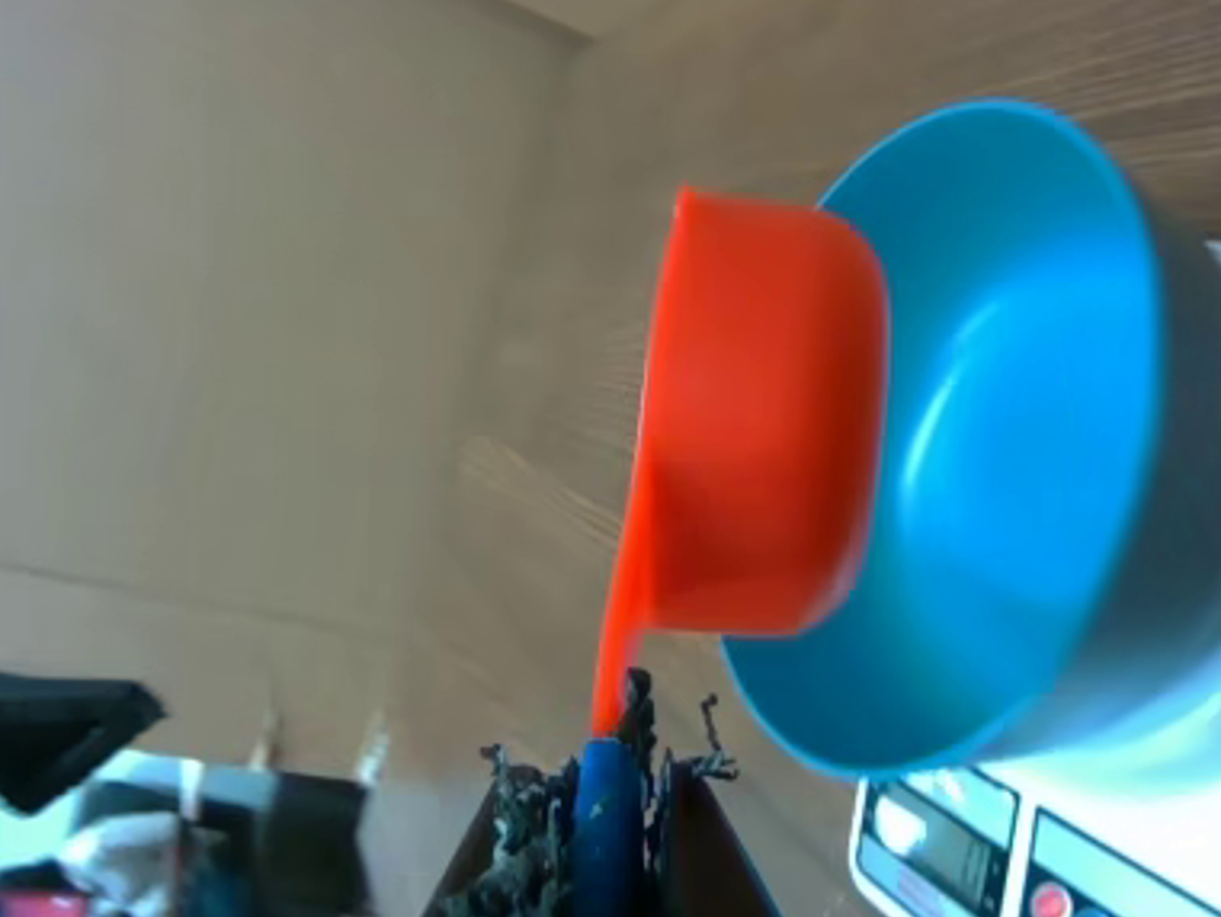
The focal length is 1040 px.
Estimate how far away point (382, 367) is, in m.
1.005
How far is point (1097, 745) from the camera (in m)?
0.256
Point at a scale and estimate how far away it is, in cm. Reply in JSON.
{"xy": [1110, 876], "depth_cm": 26.3}
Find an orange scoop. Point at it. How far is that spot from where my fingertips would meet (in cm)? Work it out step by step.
Where the fingertips would meet: at (633, 826), depth: about 9.5 cm
Orange scoop: at (748, 517), depth: about 12.6 cm
Ahead = object depth - fingertip depth = 12.6 - 9.5 = 3.1 cm
Right of the fingertips: about 1.4 cm
Down from the fingertips: about -2.6 cm
Total distance = sqrt(ahead^2 + right^2 + down^2) = sqrt(3.1^2 + 1.4^2 + (-2.6)^2) = 4.3 cm
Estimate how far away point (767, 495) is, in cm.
12.6
